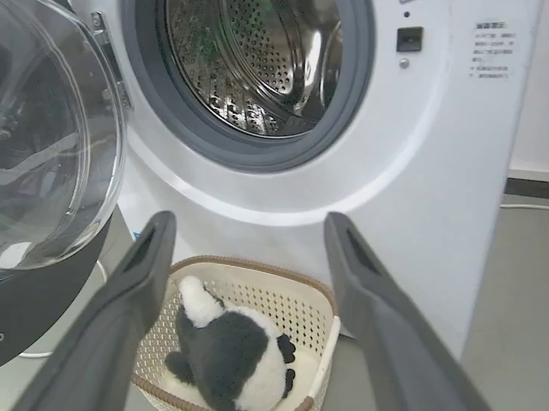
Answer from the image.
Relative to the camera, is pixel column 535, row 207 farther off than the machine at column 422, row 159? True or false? True.
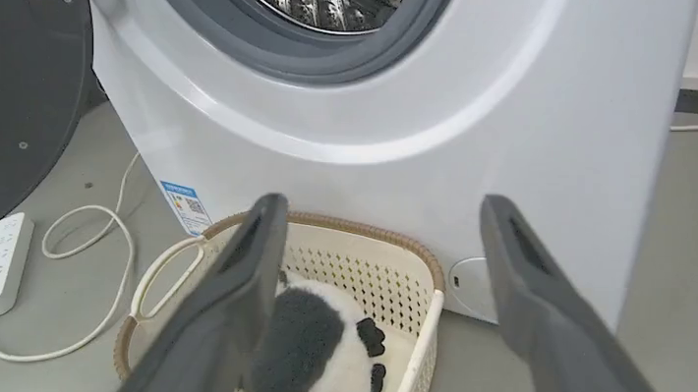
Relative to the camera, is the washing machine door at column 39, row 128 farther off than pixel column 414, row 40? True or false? True.
